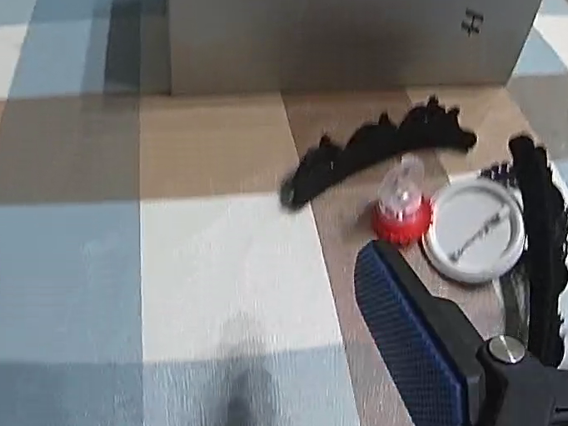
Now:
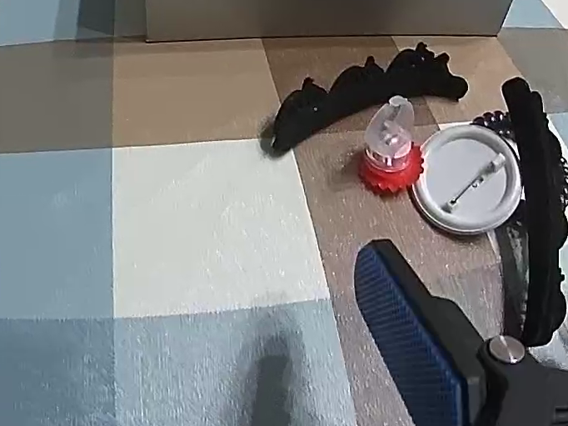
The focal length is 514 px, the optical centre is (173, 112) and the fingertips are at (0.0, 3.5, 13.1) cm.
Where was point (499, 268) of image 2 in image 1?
[502, 313]
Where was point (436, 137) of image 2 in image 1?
[445, 190]
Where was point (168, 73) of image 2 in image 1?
[192, 128]
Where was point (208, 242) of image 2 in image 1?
[230, 292]
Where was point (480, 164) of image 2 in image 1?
[487, 216]
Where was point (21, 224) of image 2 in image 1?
[52, 272]
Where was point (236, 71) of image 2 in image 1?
[257, 126]
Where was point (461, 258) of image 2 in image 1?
[467, 303]
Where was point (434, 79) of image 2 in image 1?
[445, 134]
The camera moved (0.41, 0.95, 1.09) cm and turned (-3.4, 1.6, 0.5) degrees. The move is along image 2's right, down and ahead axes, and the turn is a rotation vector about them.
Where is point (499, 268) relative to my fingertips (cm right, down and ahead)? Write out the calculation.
In image 1: (502, 313)
Lens distortion: too large to triangulate
Estimated depth ≈ 14.1 cm
Right of the camera ≈ 10.9 cm
Down from the camera ≈ 5.2 cm
Offset = (right, down, depth) - fingertips = (10.9, 5.2, 14.1) - (0.0, 3.5, 13.1) = (10.9, 1.7, 1.0) cm
Between the fingers? no
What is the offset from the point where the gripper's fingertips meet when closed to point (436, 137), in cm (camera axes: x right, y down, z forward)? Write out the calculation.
In image 1: (445, 190)
Lens distortion: too large to triangulate
Estimated depth ≈ 16.9 cm
Right of the camera ≈ 9.6 cm
Down from the camera ≈ 0.9 cm
Offset = (right, down, depth) - fingertips = (9.6, 0.9, 16.9) - (0.0, 3.5, 13.1) = (9.6, -2.6, 3.8) cm
Between the fingers? no
